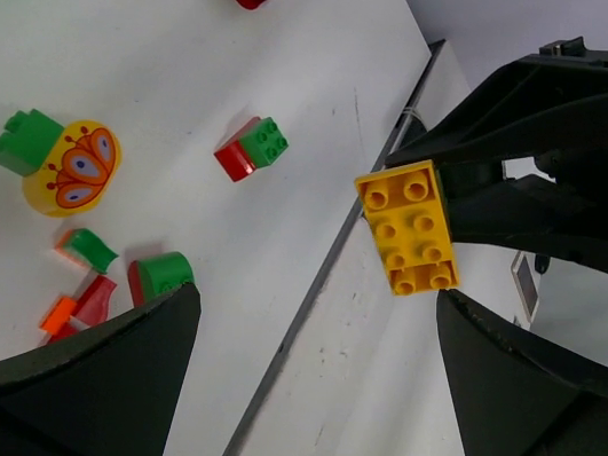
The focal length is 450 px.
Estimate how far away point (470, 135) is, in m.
0.197
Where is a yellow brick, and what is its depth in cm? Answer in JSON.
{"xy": [400, 197], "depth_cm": 18.3}
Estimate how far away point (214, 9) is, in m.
0.401
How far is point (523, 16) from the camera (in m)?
0.658
